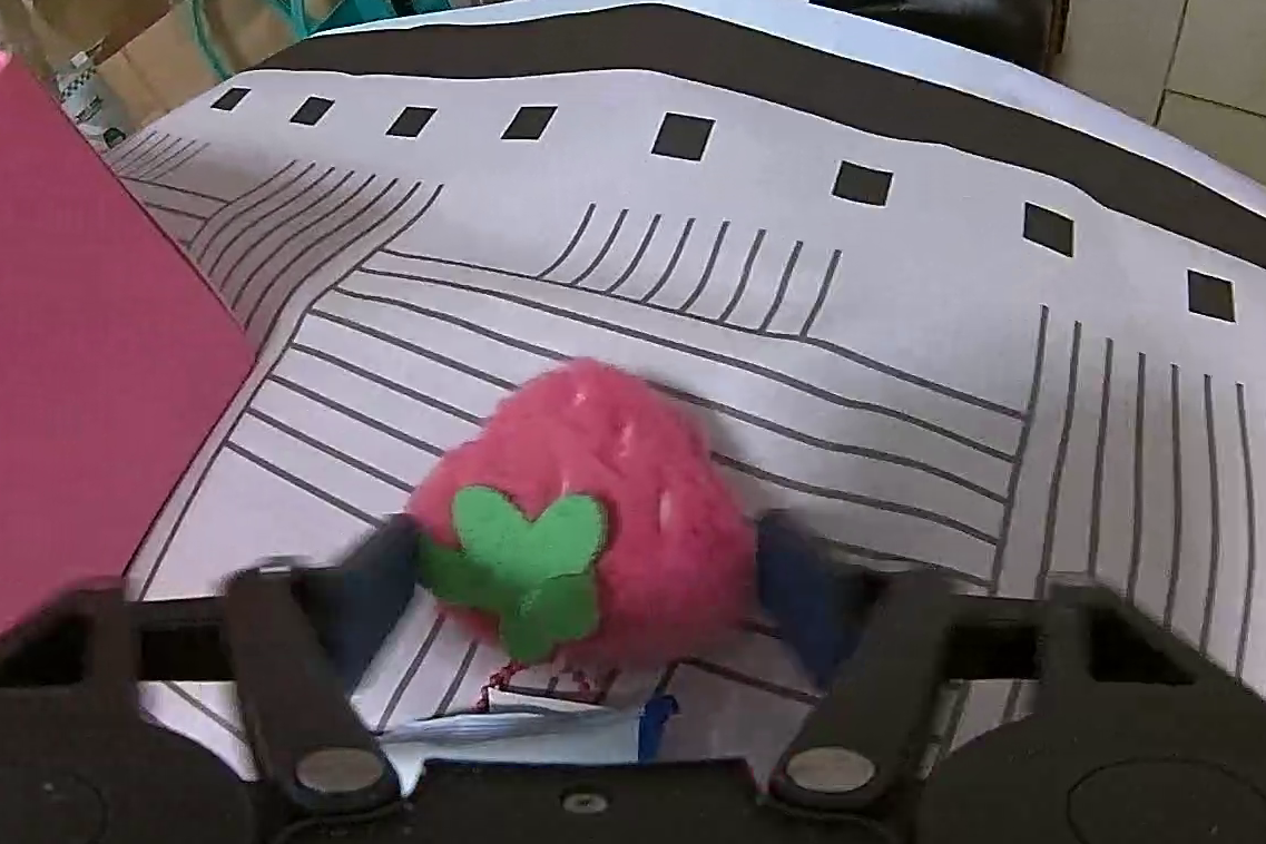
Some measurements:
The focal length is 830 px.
The real width of the red strawberry plush is roughly 2.1 in.
From where the picture was taken, the pink box is about 5.8 in away.
The red strawberry plush is at a depth of 5.3 in.
